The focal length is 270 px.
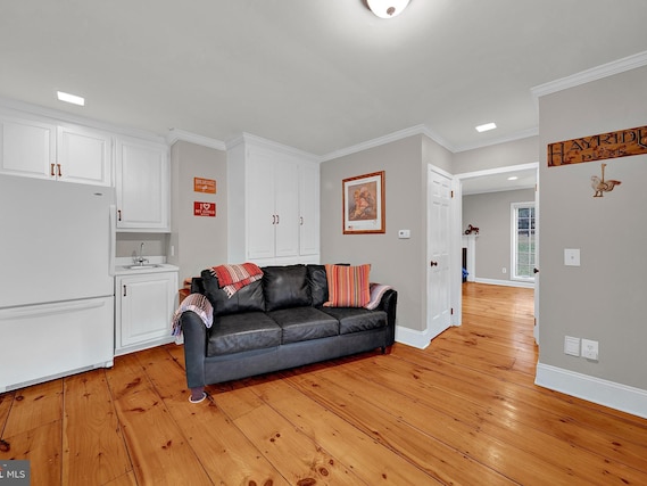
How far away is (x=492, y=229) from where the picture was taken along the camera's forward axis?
7378mm

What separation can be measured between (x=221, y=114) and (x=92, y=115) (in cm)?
131

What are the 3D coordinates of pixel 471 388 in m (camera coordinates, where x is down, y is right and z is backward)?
(1.21, 1.22, -2.31)

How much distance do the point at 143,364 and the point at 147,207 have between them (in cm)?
175

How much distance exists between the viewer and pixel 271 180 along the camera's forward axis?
11.9 ft

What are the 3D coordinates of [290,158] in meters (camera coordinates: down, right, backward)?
(-1.20, -0.48, -3.87)

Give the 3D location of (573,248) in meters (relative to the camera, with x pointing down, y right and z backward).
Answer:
(0.05, 2.00, -2.26)

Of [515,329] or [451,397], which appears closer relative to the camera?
[451,397]

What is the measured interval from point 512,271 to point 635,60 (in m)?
6.03

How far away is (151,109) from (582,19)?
11.0 ft

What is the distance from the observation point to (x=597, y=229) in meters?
2.16

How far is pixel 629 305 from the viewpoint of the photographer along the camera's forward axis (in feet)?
6.72

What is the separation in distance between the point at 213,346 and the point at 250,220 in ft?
5.57

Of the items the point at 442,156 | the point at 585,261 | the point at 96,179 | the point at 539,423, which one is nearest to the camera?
the point at 539,423

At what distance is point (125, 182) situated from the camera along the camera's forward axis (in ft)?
9.93

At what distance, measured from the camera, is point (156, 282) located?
2.99 metres

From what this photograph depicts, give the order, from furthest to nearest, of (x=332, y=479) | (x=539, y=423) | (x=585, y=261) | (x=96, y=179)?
(x=96, y=179) → (x=585, y=261) → (x=539, y=423) → (x=332, y=479)

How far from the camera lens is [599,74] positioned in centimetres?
212

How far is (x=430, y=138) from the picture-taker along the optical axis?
3284 mm

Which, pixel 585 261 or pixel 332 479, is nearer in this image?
pixel 332 479

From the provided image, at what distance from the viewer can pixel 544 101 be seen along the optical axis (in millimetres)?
2378

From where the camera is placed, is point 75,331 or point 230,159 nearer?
point 75,331

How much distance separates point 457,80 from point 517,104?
2.71 feet
